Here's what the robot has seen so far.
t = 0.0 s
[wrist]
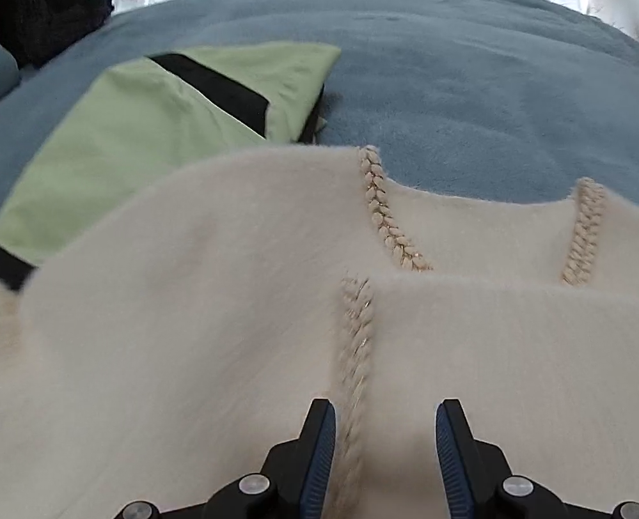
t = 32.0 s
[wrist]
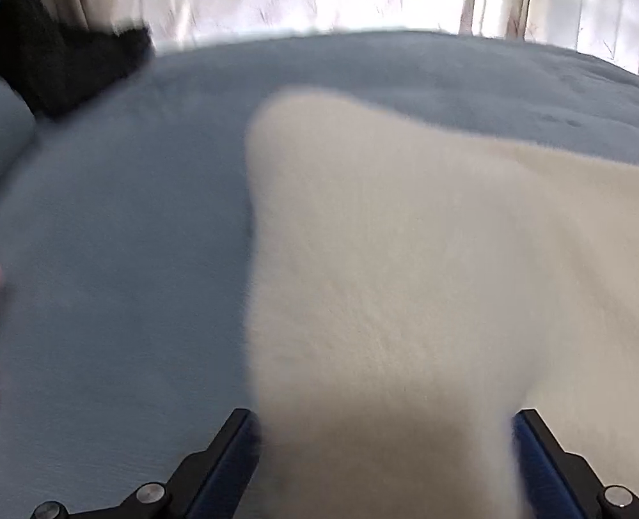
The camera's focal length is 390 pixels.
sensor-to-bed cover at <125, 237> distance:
12.5 inches
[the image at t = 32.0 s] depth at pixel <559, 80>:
22.9 inches
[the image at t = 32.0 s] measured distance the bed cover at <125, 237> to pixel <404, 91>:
15.3 inches
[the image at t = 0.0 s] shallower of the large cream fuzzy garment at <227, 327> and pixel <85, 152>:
the large cream fuzzy garment at <227, 327>
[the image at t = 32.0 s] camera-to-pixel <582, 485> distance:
2.5 inches
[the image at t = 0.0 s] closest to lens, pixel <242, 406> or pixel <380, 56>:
pixel <242, 406>
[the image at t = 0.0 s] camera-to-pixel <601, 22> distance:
26.8 inches
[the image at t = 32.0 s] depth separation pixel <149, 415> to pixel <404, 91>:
11.1 inches
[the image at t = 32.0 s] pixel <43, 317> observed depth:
10.5 inches
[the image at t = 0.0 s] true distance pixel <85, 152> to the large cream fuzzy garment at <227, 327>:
9.0 inches
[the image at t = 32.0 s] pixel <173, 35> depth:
30.8 inches
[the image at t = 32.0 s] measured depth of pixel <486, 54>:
25.6 inches
